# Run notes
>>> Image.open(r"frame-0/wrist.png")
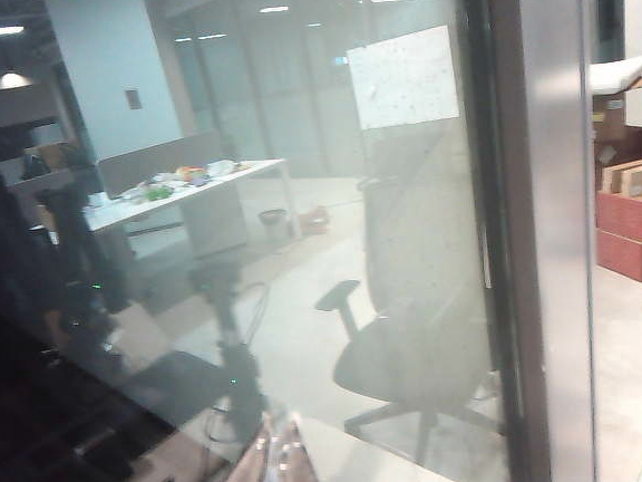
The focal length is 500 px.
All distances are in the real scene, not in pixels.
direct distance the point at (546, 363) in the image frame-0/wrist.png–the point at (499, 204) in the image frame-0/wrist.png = 0.275 m.
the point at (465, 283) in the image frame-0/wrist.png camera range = 0.820 m.
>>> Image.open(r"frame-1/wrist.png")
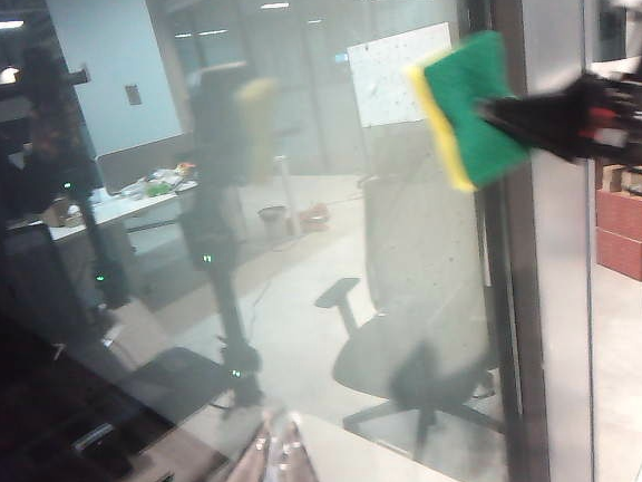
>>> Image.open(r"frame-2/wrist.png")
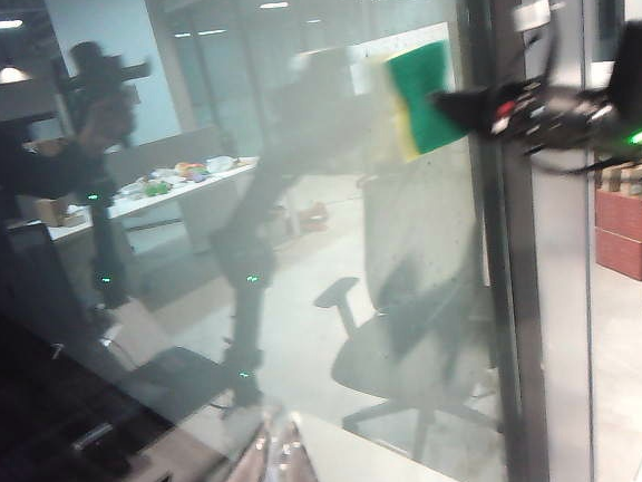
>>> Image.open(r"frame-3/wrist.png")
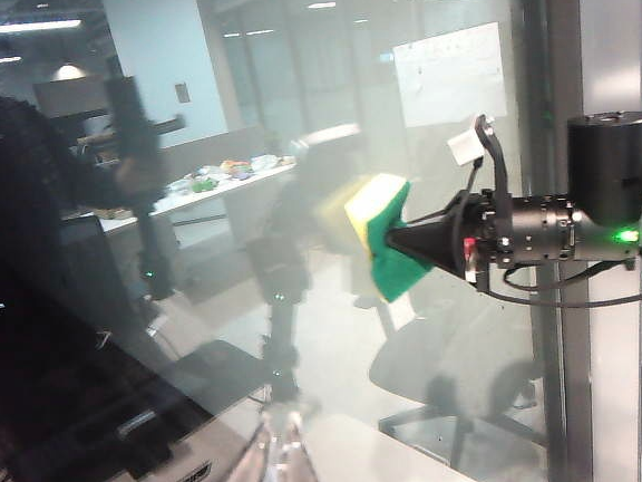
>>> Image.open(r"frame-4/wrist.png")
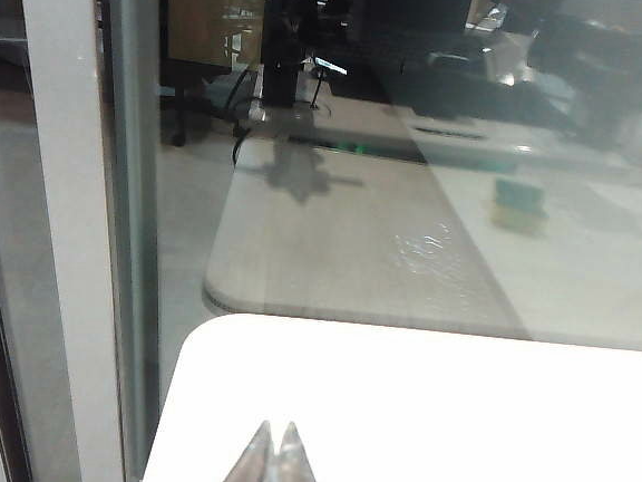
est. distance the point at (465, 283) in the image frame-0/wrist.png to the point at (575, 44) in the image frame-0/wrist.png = 0.404 m.
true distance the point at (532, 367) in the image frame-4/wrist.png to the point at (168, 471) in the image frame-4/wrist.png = 0.298 m.
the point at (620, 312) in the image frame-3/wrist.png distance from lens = 0.829 m.
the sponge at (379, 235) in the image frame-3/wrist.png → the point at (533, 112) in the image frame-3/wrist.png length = 0.369 m.
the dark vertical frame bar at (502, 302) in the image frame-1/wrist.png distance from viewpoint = 0.813 m.
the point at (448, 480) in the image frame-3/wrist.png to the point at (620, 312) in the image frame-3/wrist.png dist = 0.411 m.
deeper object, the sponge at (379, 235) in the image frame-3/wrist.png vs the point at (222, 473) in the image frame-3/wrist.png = The point at (222, 473) in the image frame-3/wrist.png.
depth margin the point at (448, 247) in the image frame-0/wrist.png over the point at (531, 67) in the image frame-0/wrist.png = 0.124 m.
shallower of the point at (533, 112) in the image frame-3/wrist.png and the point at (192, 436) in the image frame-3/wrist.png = The point at (533, 112) in the image frame-3/wrist.png.
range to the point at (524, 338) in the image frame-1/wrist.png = 0.814 m.
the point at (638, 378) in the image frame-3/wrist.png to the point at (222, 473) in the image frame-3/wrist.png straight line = 0.803 m.
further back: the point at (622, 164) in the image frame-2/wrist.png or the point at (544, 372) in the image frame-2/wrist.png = The point at (544, 372) in the image frame-2/wrist.png.
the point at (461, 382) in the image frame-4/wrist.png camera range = 0.399 m.
